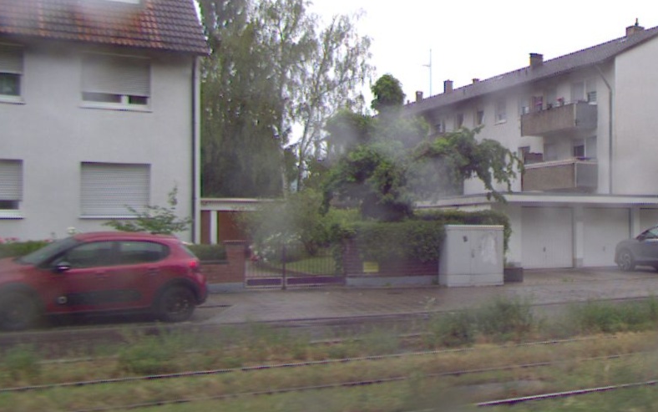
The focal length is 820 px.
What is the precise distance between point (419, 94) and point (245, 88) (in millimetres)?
25134

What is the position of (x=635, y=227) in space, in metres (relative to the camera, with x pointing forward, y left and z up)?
(29.98, -11.70, -0.79)

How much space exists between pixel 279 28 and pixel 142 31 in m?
19.2

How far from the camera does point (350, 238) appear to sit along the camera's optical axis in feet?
67.3

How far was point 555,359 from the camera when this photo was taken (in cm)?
894

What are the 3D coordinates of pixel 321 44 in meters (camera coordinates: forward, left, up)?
(41.08, 0.23, 7.61)

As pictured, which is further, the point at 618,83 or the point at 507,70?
the point at 507,70

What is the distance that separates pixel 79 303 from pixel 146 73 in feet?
34.4

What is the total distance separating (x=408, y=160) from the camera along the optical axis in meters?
20.9

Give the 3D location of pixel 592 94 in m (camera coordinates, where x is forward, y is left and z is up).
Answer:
(38.12, -12.64, 5.18)

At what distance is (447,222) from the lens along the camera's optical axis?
20.9 m

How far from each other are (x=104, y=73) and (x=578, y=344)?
1711cm

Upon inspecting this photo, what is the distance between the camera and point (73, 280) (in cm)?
1454

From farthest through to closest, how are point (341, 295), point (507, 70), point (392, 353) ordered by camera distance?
point (507, 70) → point (341, 295) → point (392, 353)

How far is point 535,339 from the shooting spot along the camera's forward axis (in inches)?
413

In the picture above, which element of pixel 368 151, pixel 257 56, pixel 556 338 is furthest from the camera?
pixel 257 56

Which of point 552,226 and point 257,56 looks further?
point 257,56

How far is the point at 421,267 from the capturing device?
21.2m

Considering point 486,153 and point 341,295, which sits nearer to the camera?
point 341,295

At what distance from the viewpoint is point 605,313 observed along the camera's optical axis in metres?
12.5

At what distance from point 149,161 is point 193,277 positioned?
9.16m

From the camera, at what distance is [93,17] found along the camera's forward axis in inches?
924

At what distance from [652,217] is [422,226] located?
13765mm
